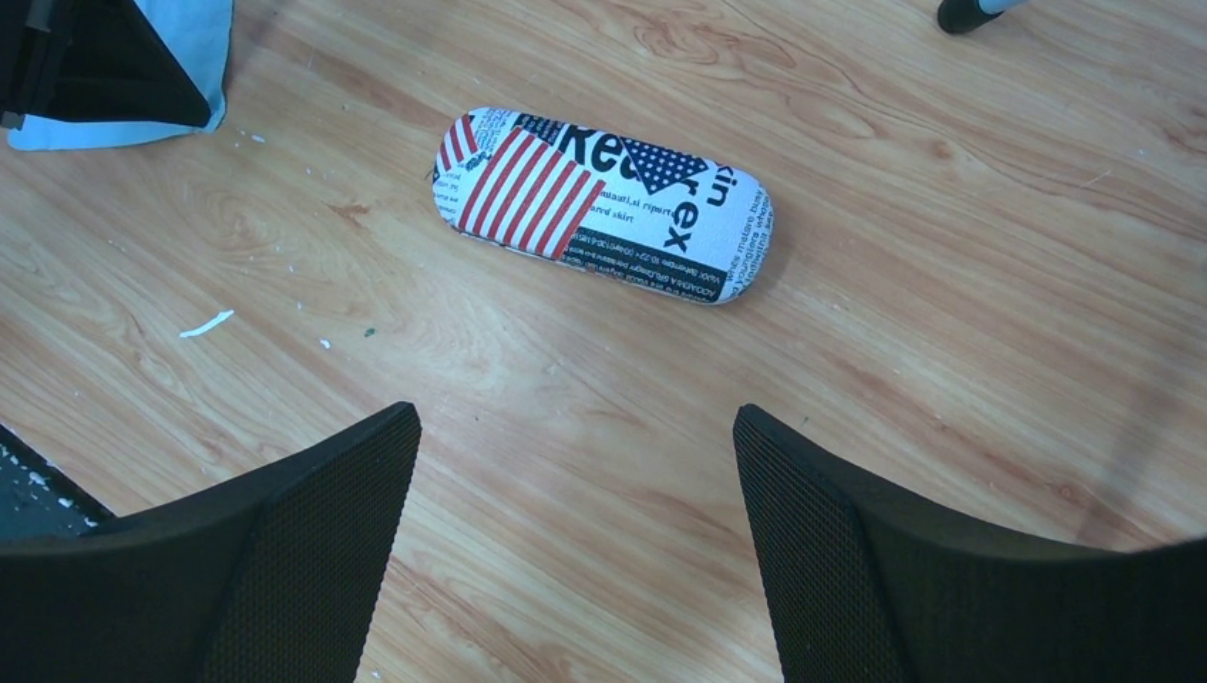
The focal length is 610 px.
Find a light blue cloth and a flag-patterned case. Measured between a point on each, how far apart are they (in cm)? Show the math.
Light blue cloth: at (182, 32), depth ~ 35.6 cm
Flag-patterned case: at (635, 212), depth ~ 26.3 cm
Offset across the image ~ 28.9 cm
Depth offset = 35.6 - 26.3 = 9.3 cm
Distance = sqrt(offset across the image**2 + depth offset**2) = sqrt(28.9**2 + 9.3**2) = 30.4 cm
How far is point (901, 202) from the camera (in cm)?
28.4
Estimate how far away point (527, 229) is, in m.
0.277
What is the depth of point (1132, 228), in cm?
26.8
